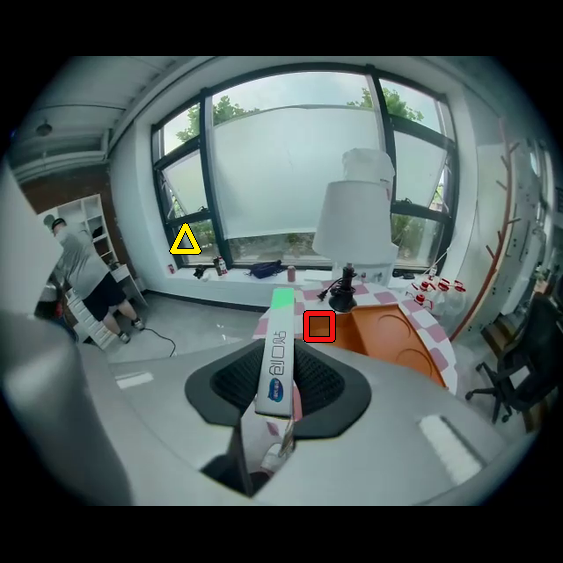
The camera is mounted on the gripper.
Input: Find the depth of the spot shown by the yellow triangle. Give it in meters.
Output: ~1.61 m
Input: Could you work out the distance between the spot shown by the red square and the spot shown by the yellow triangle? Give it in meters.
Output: ~2.07 m
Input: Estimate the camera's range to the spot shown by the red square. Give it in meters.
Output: ~0.35 m
